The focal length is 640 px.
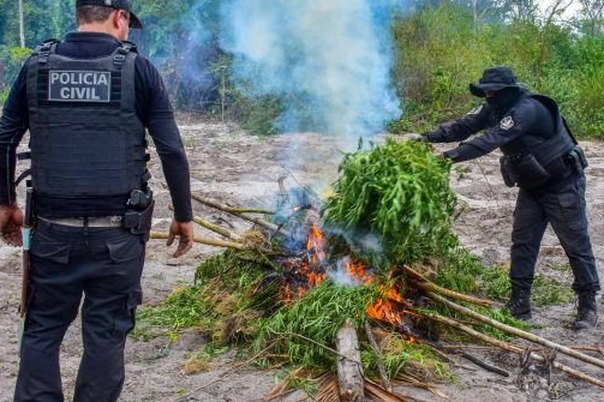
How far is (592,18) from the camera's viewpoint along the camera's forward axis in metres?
20.3

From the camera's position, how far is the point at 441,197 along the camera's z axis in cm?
409

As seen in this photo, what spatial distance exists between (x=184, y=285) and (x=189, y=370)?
199 centimetres

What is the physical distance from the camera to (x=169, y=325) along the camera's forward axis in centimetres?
485

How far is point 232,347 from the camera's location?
4.39 meters

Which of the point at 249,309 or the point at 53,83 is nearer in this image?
the point at 53,83

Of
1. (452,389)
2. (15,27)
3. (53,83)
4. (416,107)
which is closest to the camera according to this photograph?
(53,83)

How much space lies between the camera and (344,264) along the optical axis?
4235mm

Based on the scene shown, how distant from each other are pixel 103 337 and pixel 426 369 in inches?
72.8

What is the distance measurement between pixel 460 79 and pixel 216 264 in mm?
9696

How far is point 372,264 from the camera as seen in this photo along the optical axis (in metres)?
4.17

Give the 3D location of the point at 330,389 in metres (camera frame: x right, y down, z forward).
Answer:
(0.17, 1.06, 3.65)

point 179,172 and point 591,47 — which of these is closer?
point 179,172

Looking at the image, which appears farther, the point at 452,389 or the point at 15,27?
the point at 15,27

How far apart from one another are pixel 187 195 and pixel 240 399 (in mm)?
1249

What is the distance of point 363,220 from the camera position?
4.09 m

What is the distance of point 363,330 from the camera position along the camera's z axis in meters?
4.00

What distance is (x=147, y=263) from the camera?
261 inches

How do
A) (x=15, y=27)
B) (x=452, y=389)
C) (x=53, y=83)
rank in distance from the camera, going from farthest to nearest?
(x=15, y=27) → (x=452, y=389) → (x=53, y=83)

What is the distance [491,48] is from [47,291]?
1417 cm

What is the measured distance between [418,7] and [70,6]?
20.8m

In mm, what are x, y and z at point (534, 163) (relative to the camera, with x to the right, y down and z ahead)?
(1740, -277, 4684)

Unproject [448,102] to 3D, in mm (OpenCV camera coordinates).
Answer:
(3065, -2058, 13193)
